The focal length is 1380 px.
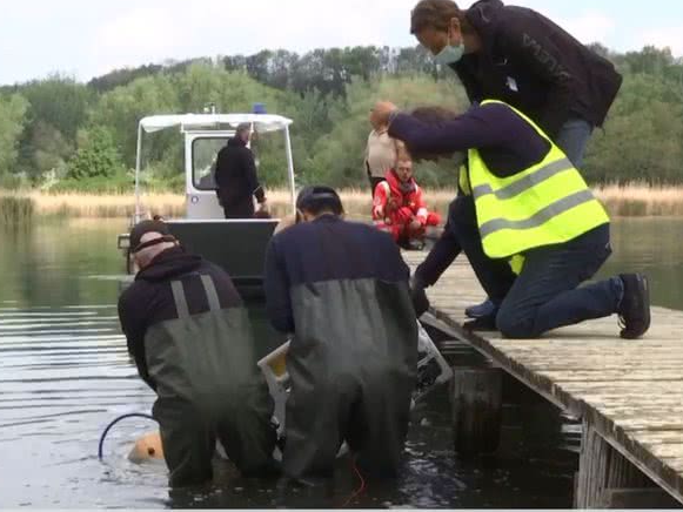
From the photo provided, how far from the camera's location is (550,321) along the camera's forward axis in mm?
6421

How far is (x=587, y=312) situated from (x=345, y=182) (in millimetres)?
48906

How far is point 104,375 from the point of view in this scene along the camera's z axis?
9.71 m

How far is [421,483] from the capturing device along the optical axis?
640cm

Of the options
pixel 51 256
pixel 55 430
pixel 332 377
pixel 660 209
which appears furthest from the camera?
pixel 660 209

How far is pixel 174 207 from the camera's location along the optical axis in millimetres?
30299

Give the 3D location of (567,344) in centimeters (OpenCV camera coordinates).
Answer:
(104, 41, 630)

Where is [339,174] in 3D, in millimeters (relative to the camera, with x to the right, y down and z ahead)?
(-93, -3256, 54831)

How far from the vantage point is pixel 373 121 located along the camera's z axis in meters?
7.44

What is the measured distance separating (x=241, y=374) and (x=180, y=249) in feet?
2.10

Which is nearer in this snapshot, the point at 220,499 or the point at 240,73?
the point at 220,499

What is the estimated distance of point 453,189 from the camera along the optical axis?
4669 centimetres

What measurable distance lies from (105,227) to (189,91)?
25.2 metres

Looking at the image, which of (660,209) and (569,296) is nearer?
(569,296)

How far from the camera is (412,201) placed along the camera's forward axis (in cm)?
1107

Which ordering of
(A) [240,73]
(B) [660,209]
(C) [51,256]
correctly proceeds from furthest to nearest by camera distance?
(A) [240,73] → (B) [660,209] → (C) [51,256]

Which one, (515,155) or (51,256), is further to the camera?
(51,256)

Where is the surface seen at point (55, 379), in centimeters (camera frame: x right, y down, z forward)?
(-195, 85, 947)

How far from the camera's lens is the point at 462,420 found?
7.12 metres

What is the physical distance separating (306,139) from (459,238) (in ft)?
203

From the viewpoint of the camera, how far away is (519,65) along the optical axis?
6.50 meters

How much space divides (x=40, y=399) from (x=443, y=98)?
46.5 meters

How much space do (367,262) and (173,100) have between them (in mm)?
57798
